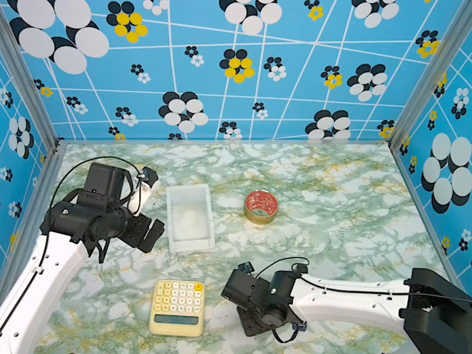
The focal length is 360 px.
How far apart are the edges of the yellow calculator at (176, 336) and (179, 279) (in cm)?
12.9
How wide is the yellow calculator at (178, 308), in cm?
12.7
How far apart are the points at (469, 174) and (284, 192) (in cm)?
47.3
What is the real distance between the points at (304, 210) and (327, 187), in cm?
11.9
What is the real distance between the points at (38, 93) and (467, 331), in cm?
116.0
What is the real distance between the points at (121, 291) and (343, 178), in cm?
74.4
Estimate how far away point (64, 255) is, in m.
0.484
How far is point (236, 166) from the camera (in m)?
1.160
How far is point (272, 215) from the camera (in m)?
1.001
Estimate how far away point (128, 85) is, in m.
1.100
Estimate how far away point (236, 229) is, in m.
1.012
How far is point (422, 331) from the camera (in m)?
0.427
